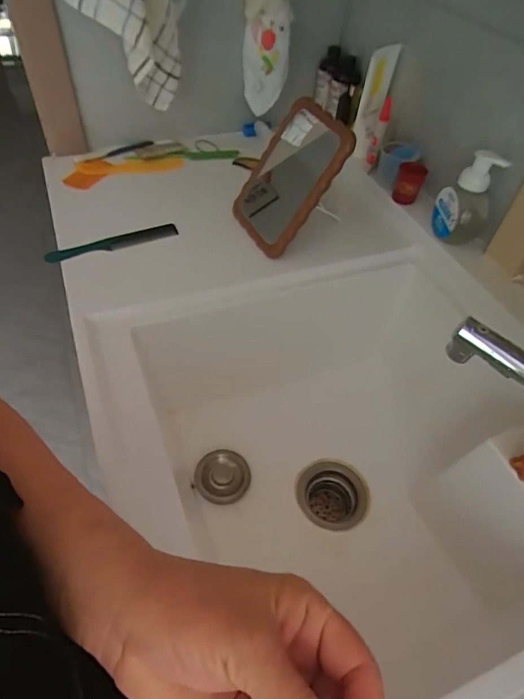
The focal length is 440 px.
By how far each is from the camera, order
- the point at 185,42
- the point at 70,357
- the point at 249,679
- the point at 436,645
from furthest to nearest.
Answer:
1. the point at 70,357
2. the point at 185,42
3. the point at 436,645
4. the point at 249,679

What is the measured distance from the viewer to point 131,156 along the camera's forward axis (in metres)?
0.88

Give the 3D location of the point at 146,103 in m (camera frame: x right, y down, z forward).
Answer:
(-0.206, -0.439, 0.793)

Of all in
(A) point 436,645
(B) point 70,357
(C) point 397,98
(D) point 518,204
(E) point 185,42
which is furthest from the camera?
(B) point 70,357

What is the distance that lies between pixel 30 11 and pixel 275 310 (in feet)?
2.01

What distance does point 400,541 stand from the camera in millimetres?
620

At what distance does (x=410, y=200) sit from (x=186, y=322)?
44.3 cm

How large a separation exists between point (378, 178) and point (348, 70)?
10.61 inches

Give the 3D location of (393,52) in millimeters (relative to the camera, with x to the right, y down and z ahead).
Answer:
(220, -498, 747)

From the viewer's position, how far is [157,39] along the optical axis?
74.4 centimetres

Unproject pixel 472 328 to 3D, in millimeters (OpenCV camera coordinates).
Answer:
(219, -22, 462)

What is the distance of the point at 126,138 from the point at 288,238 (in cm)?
47.7

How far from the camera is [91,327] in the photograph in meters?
0.59

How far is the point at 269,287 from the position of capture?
666 mm

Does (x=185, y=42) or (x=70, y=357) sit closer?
(x=185, y=42)

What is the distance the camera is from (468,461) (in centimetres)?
56.4

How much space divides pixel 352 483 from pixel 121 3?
32.00 inches

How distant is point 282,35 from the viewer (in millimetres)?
810

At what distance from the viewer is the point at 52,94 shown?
802mm

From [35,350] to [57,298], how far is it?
0.732ft

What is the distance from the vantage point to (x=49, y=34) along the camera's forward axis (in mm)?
725

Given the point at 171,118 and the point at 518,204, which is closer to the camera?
the point at 518,204

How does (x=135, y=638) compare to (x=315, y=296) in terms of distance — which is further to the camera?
(x=315, y=296)
